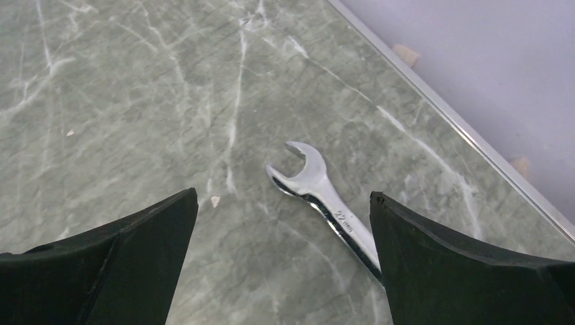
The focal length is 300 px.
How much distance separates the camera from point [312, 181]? 0.221 m
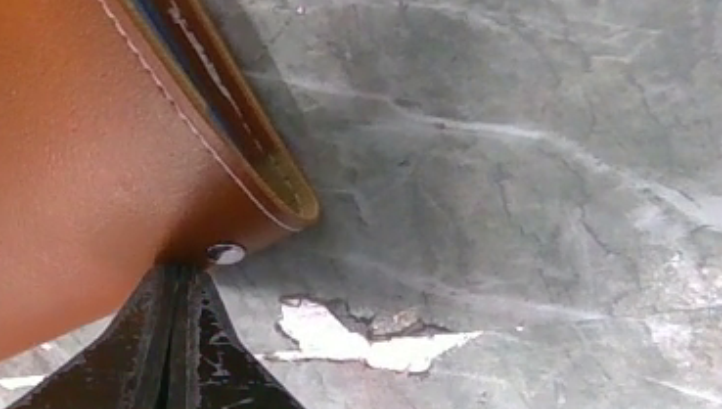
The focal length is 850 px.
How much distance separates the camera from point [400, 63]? 0.127 m
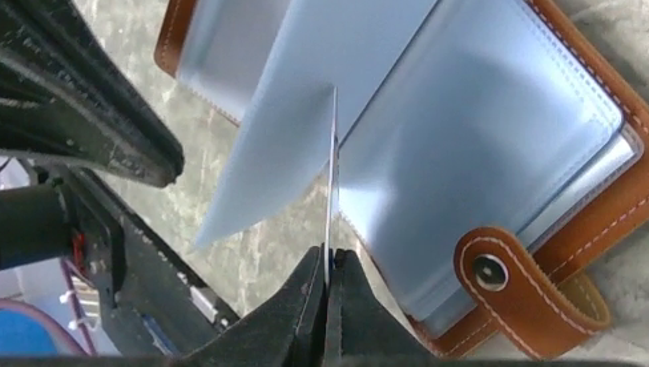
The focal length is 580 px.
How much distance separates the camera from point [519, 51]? 0.137 m
